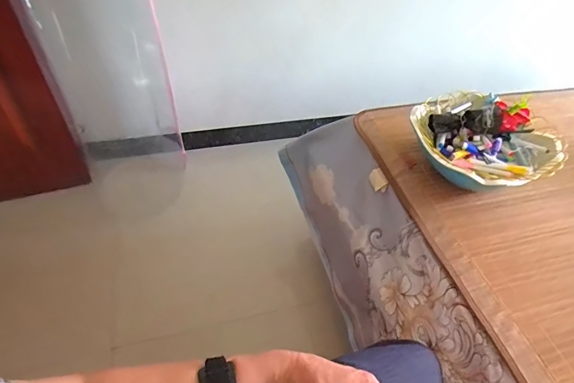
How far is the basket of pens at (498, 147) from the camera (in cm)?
80.8
